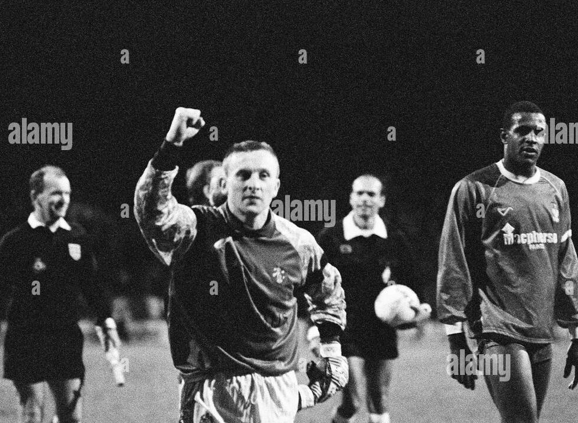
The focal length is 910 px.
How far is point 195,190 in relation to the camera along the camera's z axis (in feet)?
15.9

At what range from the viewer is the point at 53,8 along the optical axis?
535 centimetres

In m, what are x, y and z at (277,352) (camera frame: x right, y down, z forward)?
(-0.04, 0.54, 3.46)

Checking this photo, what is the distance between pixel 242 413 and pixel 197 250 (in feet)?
2.06

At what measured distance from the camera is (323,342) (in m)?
3.71

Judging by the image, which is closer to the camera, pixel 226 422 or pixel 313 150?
pixel 226 422

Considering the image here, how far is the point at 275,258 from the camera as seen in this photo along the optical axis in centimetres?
355

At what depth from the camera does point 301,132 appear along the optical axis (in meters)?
5.27

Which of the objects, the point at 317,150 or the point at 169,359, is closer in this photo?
the point at 317,150

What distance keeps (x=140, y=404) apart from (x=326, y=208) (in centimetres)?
229

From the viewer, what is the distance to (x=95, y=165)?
5.50 meters

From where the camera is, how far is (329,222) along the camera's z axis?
530 cm

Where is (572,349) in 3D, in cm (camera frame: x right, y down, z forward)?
(138, 67, 439)

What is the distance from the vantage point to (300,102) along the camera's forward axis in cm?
542

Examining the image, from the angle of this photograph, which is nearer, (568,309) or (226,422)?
(226,422)

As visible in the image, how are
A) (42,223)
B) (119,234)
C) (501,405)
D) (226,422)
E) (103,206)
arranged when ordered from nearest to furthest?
(226,422)
(501,405)
(42,223)
(103,206)
(119,234)

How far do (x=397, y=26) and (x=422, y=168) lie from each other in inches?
39.9

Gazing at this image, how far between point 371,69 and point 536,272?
67.7 inches

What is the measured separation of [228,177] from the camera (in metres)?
3.56

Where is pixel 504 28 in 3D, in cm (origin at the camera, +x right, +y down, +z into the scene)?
(127, -108, 537)

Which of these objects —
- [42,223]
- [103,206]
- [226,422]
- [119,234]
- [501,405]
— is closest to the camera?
[226,422]

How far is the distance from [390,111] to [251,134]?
844 millimetres

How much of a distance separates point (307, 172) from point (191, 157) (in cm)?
67
